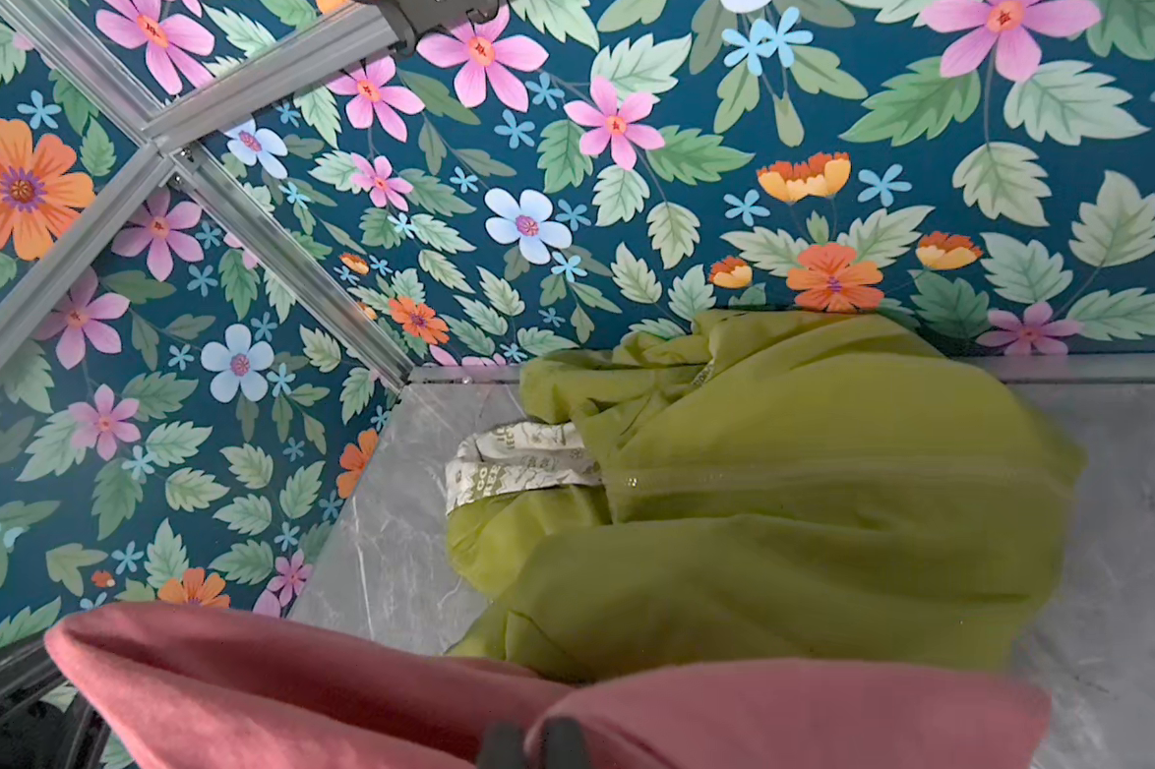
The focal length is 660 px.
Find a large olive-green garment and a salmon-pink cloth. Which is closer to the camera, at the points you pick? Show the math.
Large olive-green garment: pixel (833, 504), depth ≈ 41.7 cm
Salmon-pink cloth: pixel (341, 742), depth ≈ 16.4 cm
Depths: 16.4 < 41.7
Closer: salmon-pink cloth
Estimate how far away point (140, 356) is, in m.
0.709
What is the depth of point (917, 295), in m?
0.508
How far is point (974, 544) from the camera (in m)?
0.369
